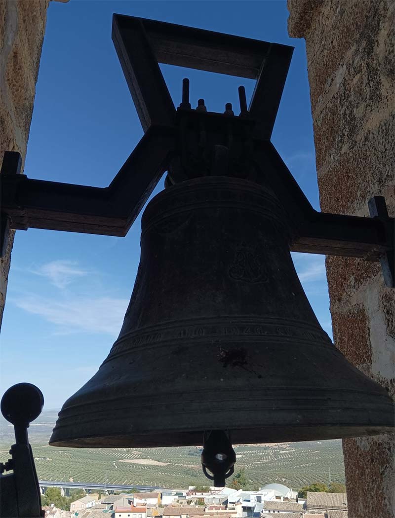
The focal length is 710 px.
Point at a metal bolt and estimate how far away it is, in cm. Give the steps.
Location: (185, 94)
Edges: (185, 77), (185, 109)
Size in the image = 109 - 77 = 32 px
Real size ≈ 9.8 cm
Depth = focal length · real size / size in the image = 710 · 9.8 / 32 = 217.4 cm
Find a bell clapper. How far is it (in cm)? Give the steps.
Location: (217, 456)
Edges: (216, 430), (220, 487)
Size in the image = √((220 - 216)² + (487 - 430)²) = 57 px
Real size ≈ 14.7 cm
Depth = focal length · real size / size in the image = 710 · 14.7 / 57 = 183.1 cm
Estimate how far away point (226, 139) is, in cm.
214.8
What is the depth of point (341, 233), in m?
2.204
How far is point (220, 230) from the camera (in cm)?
202.3
